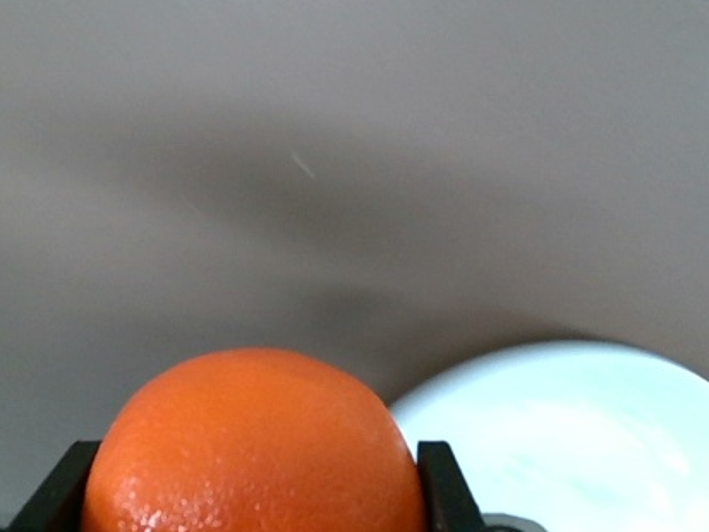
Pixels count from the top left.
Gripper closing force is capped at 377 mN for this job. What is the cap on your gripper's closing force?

The closing force is capped at 377 mN.

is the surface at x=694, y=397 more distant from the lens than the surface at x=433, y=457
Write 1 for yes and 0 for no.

1

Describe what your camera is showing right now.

A shiny orange fruit sits between two black gripper fingers, with a pale round object beside it and a plain grey surface behind.

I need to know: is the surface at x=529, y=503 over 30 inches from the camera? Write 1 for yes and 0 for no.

0

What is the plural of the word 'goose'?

Geese

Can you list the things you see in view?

An orange fruit, black gripper fingers, a pale round dish-like object, a grey surface

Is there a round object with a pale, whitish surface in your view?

Yes, there is.

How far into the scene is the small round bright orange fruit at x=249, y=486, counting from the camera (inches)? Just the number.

4.8

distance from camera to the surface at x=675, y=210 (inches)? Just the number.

12.7

